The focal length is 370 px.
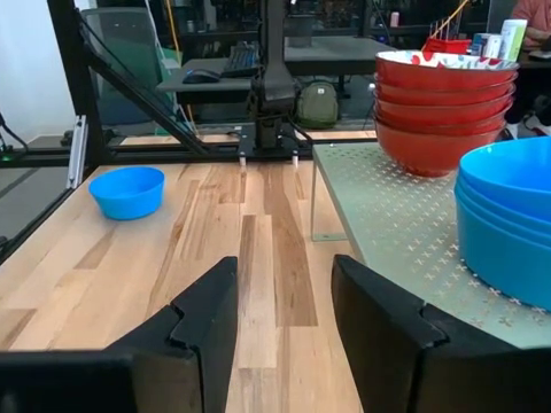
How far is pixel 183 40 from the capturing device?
3.021 metres

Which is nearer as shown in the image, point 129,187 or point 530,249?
point 530,249

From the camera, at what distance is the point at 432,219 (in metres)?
0.303

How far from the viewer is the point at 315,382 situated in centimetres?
32.7

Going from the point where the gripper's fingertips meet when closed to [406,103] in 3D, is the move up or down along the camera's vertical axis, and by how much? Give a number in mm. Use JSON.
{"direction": "up", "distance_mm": 107}

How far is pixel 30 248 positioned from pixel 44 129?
3569 mm

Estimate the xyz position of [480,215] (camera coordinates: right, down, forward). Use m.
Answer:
(0.113, 0.005, 0.211)

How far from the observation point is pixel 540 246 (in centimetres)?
19.0

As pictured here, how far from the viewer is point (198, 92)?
113.8 centimetres

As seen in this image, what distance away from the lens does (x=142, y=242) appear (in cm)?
51.6

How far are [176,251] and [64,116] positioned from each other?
3675 millimetres

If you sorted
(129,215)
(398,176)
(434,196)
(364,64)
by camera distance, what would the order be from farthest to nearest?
(364,64), (129,215), (398,176), (434,196)

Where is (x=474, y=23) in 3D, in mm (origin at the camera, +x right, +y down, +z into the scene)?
(1413, -1305, 2721)

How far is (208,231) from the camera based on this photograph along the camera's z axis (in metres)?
0.544

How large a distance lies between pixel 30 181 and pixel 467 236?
10.394 ft

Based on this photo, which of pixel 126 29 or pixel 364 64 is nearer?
pixel 364 64

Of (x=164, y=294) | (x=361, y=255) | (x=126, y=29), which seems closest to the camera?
(x=361, y=255)

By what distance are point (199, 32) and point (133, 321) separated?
10.307ft

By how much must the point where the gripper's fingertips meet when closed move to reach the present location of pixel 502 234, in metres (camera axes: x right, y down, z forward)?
(0.115, -0.004, 0.093)

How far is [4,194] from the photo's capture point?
2.516 metres

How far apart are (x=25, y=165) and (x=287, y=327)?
0.722 meters

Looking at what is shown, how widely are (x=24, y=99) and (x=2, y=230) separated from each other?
170.7 centimetres

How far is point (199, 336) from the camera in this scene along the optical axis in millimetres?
60

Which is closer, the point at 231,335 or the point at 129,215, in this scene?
the point at 231,335

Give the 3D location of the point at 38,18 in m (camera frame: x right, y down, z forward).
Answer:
(-2.124, -1.682, 3.193)

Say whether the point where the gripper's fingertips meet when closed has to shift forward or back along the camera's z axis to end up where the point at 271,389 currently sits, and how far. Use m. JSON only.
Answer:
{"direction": "forward", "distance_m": 0.211}

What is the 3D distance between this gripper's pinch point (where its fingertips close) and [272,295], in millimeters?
325
